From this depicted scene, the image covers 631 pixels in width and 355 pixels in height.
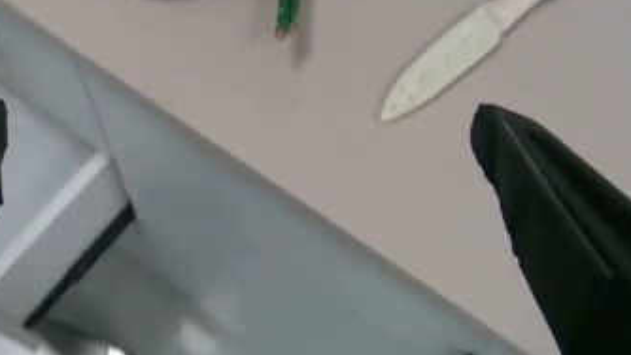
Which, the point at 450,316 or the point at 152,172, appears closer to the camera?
the point at 450,316

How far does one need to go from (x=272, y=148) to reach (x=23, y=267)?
1.320 ft

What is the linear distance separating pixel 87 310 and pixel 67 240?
370mm

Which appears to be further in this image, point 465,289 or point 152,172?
point 152,172

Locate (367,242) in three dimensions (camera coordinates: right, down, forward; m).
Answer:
(0.028, 0.037, 0.368)

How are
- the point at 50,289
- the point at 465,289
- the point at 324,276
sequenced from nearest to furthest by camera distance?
the point at 465,289 < the point at 324,276 < the point at 50,289

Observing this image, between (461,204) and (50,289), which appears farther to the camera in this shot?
(50,289)

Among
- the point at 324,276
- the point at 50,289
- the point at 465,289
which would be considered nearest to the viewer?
the point at 465,289

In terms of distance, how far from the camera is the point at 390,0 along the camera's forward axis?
450mm

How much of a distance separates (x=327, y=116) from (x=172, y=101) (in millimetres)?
99

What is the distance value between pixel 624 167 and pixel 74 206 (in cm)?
51.3

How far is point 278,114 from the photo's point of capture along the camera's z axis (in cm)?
39.3

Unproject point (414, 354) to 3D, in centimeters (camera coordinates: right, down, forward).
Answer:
(7.4, 13.8, 51.8)

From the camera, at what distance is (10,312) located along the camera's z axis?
0.666 meters

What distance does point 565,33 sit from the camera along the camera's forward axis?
0.466 metres

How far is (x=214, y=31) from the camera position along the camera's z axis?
412 mm

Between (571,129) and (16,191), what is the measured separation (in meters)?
0.620

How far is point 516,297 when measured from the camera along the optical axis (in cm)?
37.1

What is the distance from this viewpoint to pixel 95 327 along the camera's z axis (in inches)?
39.32

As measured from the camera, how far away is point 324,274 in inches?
19.00

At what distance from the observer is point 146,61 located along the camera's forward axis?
0.392 m

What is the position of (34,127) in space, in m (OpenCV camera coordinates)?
(-0.372, -0.065, 0.766)

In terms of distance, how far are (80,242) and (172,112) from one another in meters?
0.406
